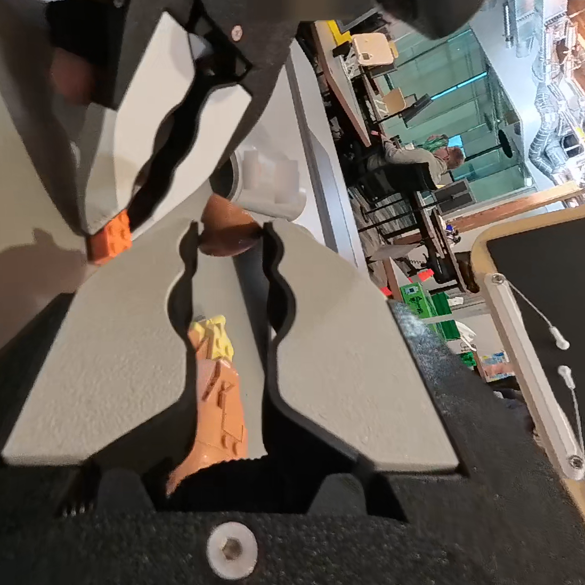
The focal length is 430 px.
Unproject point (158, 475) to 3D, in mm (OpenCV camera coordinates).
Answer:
(-24, 32, 76)

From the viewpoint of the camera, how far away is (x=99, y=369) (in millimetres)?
74

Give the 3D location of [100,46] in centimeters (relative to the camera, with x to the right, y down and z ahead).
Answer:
(-7.3, -9.4, 14.7)

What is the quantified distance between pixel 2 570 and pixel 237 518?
2.7cm

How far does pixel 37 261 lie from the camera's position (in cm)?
15.4

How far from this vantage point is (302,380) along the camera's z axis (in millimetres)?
79

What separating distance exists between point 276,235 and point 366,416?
2.26 inches

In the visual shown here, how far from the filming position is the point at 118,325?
0.274 ft

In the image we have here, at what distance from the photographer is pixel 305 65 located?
0.80m

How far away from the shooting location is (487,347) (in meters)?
2.84

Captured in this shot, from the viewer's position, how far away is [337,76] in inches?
96.65

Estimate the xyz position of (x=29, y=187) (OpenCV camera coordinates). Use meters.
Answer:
(-0.108, -0.043, 0.159)

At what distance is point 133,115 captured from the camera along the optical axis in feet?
0.50

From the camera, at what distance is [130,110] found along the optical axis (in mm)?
151
